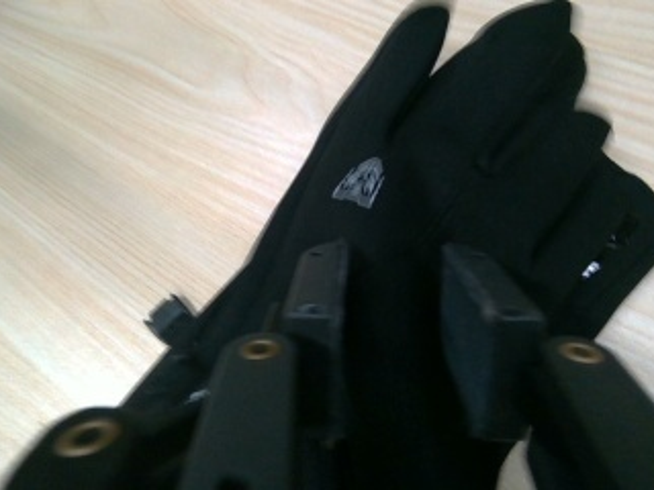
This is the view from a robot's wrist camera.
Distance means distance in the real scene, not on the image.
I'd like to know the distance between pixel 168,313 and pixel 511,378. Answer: 0.121 meters
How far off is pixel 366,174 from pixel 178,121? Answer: 0.104 meters
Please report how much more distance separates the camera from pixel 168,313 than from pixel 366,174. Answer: 0.028 meters
